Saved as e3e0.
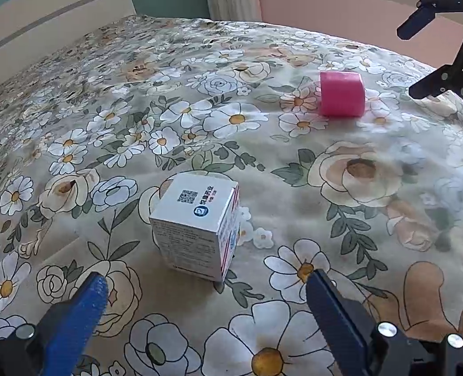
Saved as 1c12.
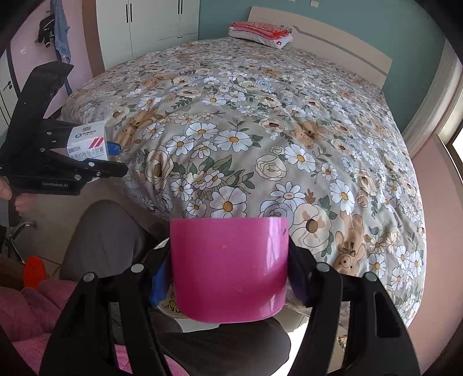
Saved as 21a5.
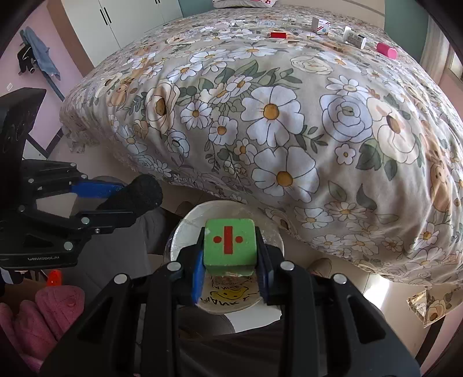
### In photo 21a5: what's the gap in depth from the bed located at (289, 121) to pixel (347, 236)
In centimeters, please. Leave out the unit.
6.1

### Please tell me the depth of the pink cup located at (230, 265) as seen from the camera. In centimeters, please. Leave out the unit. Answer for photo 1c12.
7.1

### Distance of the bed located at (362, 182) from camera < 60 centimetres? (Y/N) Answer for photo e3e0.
Y

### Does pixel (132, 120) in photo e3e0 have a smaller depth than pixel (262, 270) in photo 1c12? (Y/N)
N

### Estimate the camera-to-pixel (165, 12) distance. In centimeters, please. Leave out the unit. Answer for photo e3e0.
148.1

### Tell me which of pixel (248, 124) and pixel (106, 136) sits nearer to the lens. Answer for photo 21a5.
pixel (248, 124)

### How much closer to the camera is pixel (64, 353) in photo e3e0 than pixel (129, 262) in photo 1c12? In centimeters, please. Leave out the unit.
33.4

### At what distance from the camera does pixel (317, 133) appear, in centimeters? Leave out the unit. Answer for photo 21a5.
16.0

